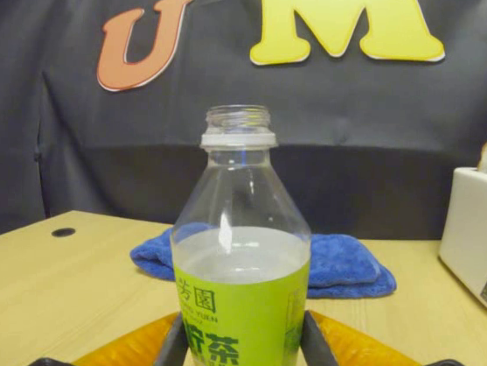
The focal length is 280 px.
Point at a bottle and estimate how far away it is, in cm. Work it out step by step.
Pixel: (240, 231)
Edge pixels: (173, 260), (309, 260)
Size in the image = 309 − 173 = 136 px
True size ≈ 5.5 cm
Depth = focal length × true size / size in the image = 280 × 5.5 / 136 = 11.3 cm
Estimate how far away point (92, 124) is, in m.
0.648
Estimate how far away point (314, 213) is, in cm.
47.8
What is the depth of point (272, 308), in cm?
10.1
